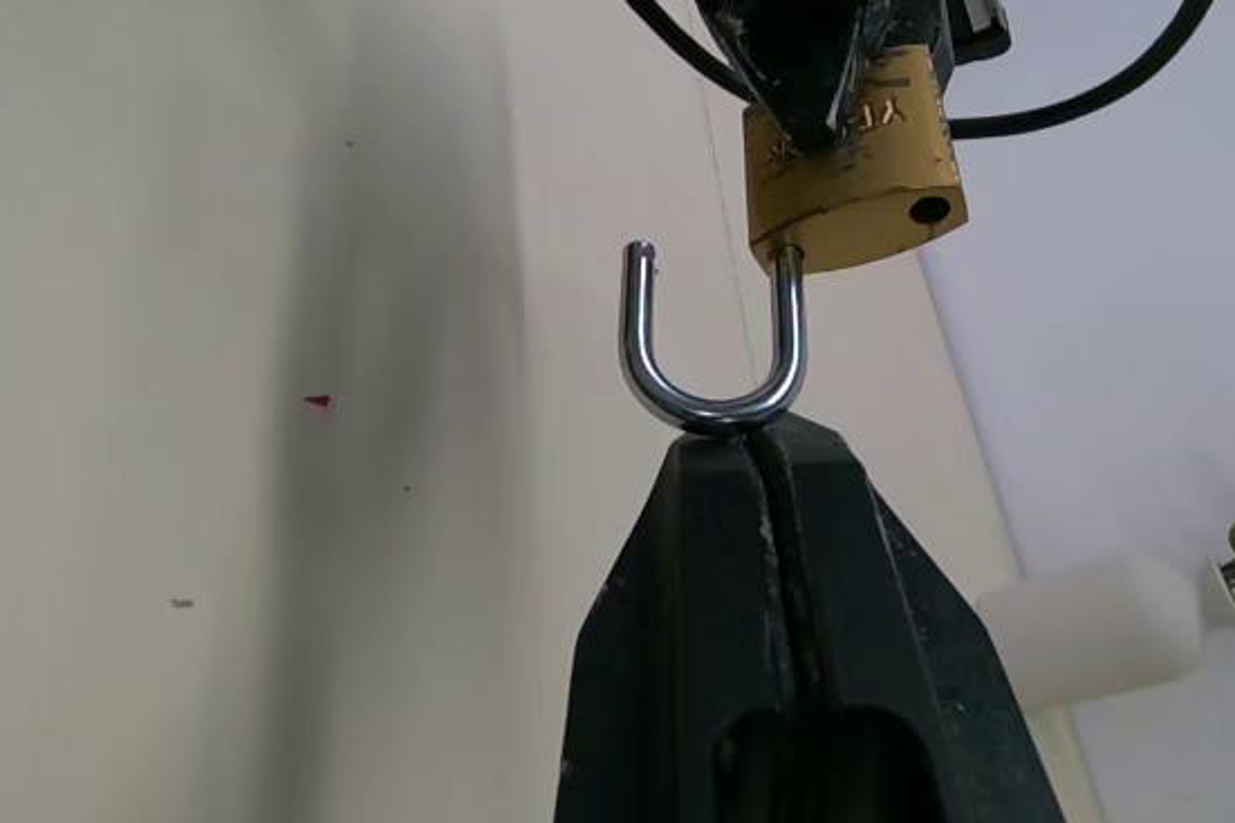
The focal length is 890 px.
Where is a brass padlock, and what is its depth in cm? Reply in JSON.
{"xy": [879, 196], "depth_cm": 10.0}
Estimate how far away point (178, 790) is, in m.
0.148
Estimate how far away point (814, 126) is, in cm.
9.9
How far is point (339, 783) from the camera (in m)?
0.172
